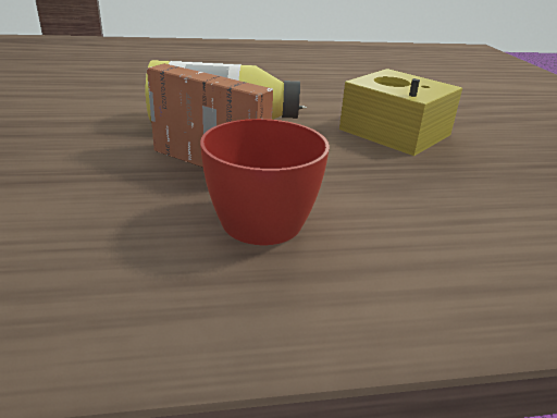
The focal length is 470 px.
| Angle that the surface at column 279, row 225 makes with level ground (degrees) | 74 |
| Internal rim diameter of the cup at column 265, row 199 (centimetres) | 6.4 |
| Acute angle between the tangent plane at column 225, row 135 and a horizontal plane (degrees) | 87 |
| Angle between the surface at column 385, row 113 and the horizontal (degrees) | 90 |
